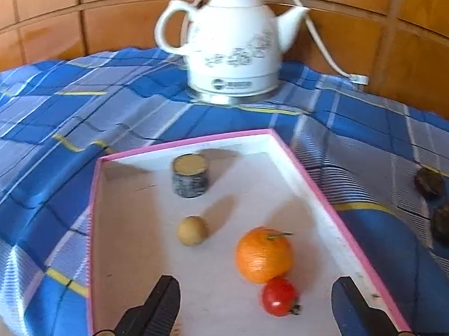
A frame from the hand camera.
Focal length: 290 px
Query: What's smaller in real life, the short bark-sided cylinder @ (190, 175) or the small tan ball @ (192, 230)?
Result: The small tan ball.
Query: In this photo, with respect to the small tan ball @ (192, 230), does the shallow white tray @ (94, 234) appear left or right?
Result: Left.
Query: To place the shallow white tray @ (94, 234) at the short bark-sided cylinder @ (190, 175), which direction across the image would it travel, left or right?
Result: Right.
